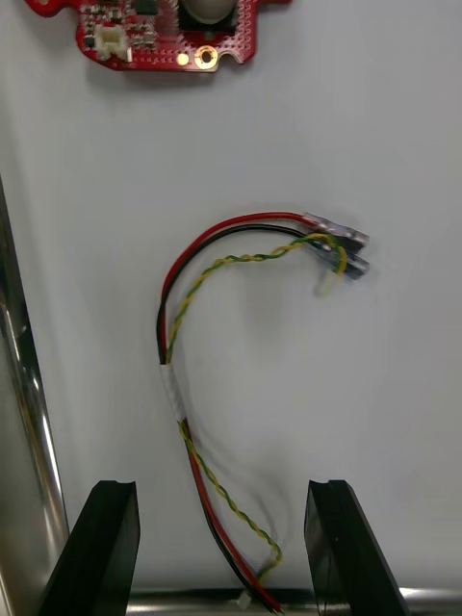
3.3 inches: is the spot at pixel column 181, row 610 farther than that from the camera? yes
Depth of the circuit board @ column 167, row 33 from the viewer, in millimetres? 106 millimetres
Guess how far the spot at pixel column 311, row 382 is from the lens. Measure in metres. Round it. 0.14 metres
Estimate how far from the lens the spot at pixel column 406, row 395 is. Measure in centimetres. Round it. 14 centimetres
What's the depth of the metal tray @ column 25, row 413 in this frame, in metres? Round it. 0.14 metres
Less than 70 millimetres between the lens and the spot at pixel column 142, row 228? no
